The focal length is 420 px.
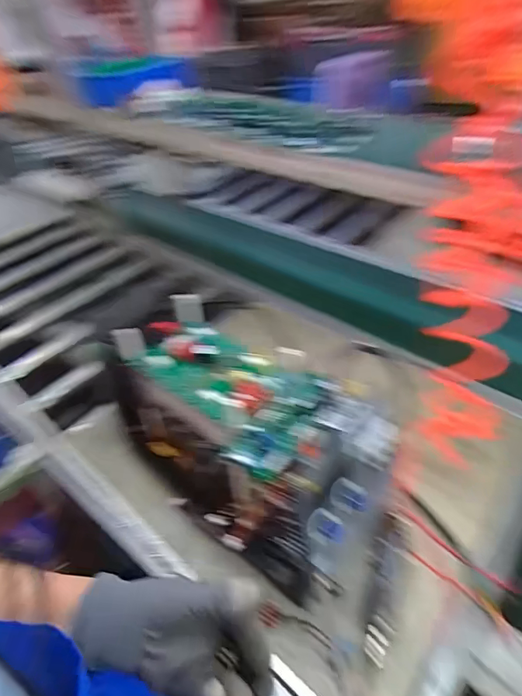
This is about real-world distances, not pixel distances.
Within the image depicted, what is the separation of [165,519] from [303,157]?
2.422 ft

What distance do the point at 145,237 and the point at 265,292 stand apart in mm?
569

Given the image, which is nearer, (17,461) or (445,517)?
(445,517)

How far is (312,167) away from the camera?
2.783 ft

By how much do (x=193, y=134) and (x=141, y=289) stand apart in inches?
19.33

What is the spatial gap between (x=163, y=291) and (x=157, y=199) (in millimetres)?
626

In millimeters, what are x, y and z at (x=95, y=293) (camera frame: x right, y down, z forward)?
(-545, -180, 1386)

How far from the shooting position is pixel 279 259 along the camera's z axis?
1367 millimetres

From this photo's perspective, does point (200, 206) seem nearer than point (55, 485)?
No

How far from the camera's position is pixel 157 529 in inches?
27.95

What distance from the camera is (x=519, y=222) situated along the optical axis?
0.66 metres

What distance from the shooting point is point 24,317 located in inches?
49.87

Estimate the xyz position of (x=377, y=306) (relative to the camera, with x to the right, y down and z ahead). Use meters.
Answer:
(0.319, -0.114, 1.152)

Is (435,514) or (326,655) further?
(435,514)

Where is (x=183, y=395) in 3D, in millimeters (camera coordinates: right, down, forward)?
(-107, 66, 584)

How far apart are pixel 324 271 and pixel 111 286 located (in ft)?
2.24

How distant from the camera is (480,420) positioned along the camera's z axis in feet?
2.15

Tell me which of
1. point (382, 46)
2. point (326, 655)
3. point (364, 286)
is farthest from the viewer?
point (382, 46)

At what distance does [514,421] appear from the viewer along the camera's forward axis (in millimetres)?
807

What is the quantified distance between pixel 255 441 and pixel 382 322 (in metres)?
0.68

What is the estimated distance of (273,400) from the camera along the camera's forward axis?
0.57 metres

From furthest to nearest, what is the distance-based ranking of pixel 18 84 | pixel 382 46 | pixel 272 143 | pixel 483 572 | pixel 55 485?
pixel 382 46 > pixel 18 84 > pixel 272 143 > pixel 55 485 > pixel 483 572

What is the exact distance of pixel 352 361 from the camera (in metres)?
0.89
